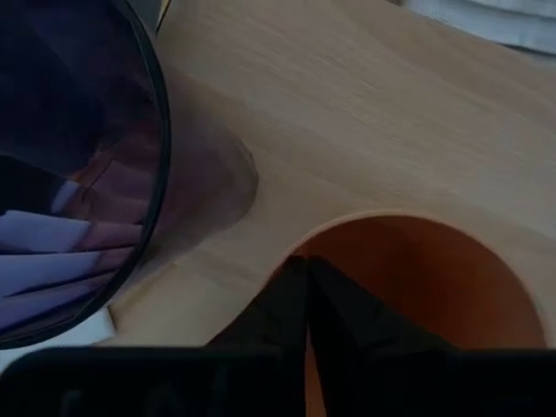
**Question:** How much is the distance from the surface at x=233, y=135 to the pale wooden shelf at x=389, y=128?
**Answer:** 9.3 cm

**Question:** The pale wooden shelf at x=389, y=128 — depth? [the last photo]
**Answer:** 22.2 cm

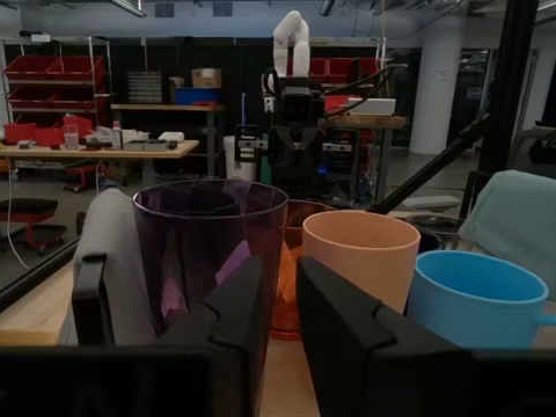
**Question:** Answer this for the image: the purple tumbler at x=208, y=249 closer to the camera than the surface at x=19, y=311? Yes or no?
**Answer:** yes

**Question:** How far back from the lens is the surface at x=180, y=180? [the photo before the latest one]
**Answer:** 8.3 cm

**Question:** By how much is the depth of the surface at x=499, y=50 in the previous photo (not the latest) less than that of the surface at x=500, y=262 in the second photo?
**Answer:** 8.8 cm

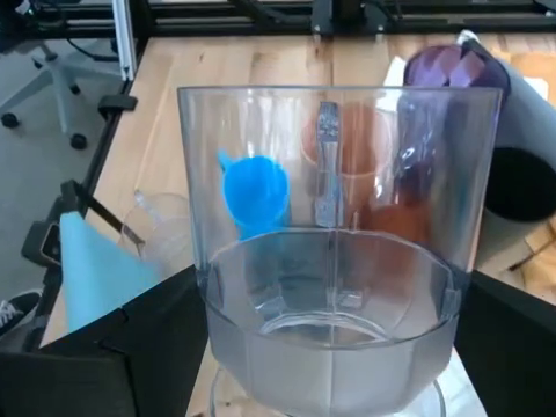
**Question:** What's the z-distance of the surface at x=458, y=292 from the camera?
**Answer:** 8.6 cm

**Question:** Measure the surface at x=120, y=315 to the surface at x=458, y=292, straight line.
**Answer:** 7.4 cm

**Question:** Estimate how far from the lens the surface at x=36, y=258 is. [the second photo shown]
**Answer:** 254.8 cm

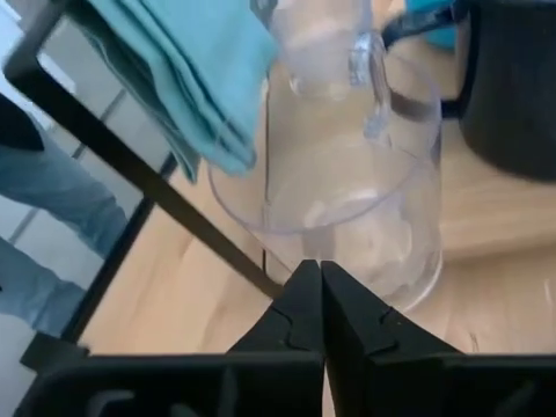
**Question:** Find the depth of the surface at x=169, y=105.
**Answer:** 13.1 cm

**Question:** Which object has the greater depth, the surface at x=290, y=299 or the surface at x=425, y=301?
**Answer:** the surface at x=425, y=301

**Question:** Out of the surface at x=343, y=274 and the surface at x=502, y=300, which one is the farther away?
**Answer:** the surface at x=502, y=300

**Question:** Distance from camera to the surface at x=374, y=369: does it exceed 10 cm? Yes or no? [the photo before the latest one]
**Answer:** no

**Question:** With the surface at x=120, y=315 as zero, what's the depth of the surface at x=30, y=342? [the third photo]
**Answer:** 37.1 cm

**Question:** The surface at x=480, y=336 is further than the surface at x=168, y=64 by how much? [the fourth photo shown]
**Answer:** 4.9 cm

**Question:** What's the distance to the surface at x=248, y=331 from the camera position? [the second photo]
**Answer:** 6.4 cm

